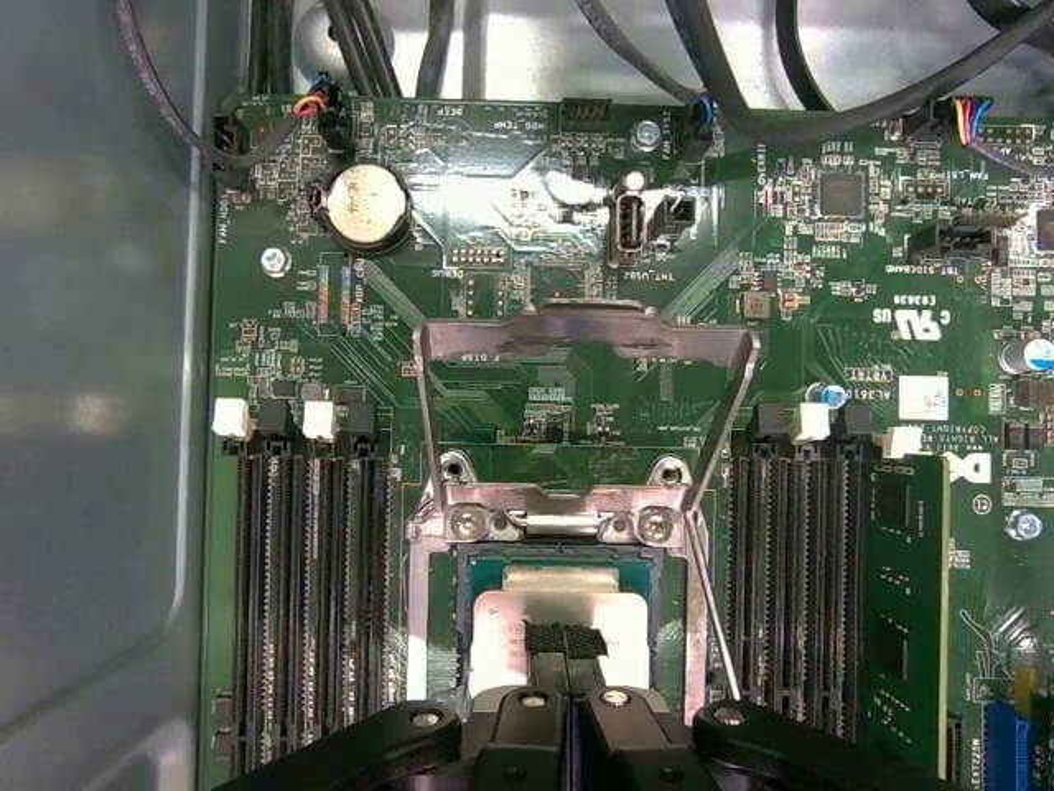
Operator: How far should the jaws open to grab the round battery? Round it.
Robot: It measures about 0.02 m.
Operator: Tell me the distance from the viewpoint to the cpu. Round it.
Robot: It's about 0.16 m away.
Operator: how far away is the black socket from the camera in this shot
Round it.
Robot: 0.16 m from the camera.
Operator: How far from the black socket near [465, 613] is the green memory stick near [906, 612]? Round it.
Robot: It's about 0.10 m.
